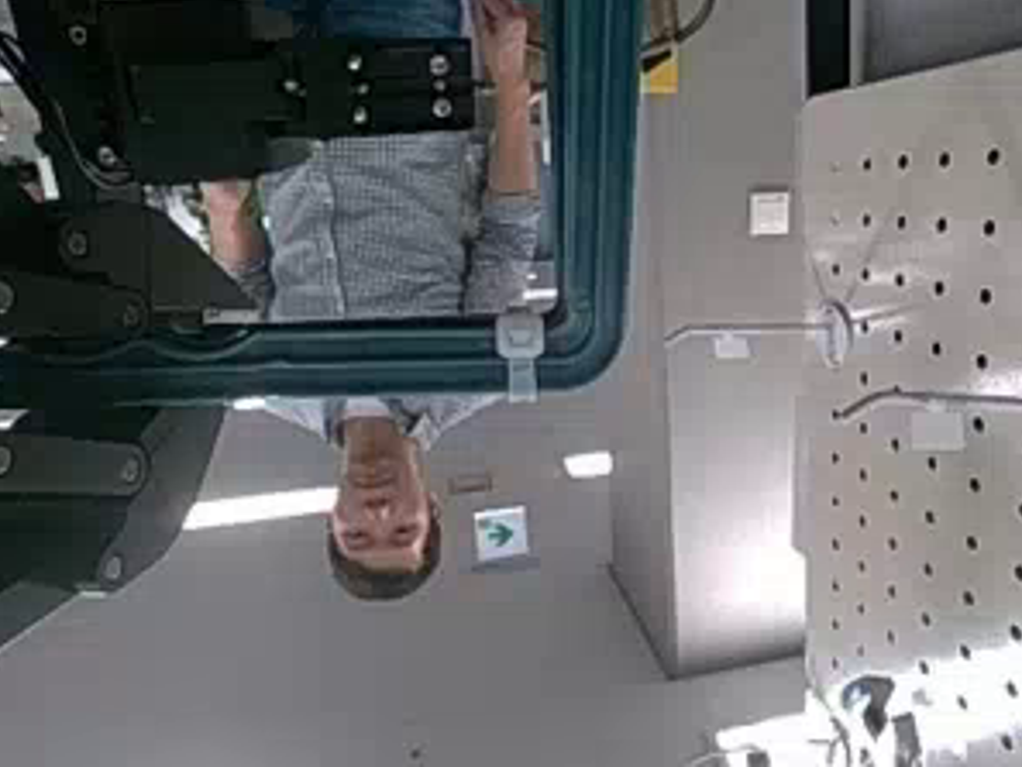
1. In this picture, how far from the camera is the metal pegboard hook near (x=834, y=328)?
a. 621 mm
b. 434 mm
b. 434 mm
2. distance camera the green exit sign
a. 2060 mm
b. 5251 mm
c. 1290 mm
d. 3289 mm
d. 3289 mm
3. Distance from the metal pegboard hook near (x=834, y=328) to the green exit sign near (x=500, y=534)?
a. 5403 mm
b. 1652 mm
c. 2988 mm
c. 2988 mm
